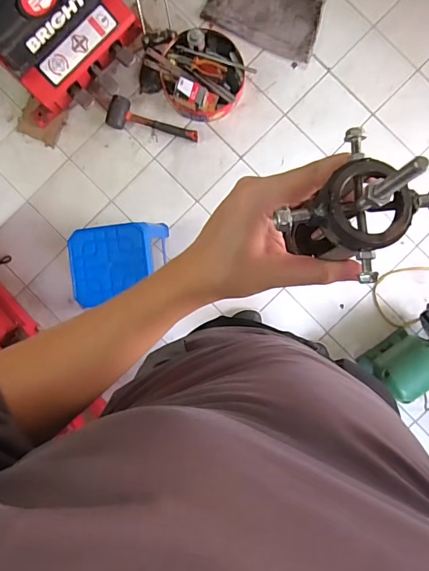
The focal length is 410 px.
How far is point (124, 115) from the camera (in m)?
1.278
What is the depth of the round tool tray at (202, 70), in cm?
128.4
